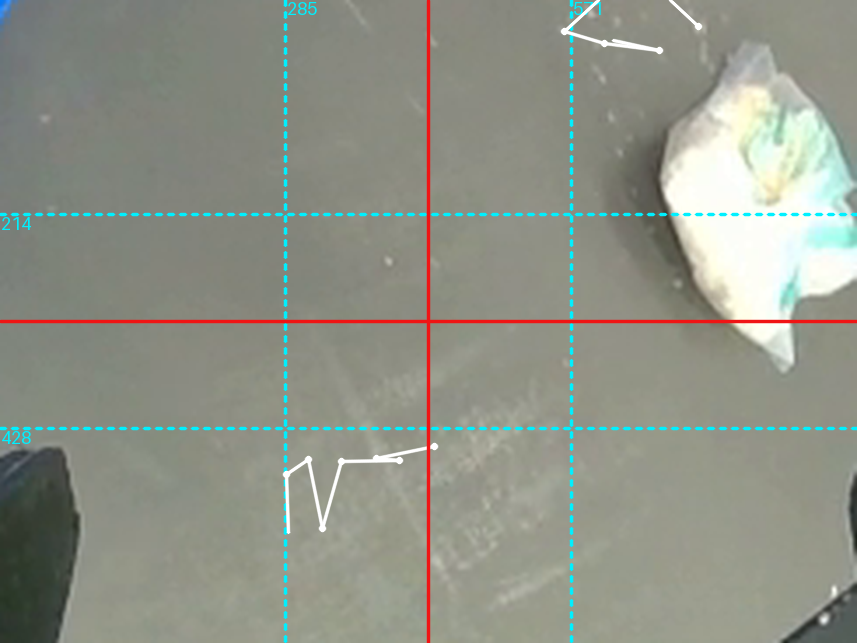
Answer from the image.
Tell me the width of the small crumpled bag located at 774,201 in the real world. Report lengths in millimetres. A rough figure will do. 69mm
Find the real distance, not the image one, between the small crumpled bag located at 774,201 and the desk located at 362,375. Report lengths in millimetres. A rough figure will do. 155mm
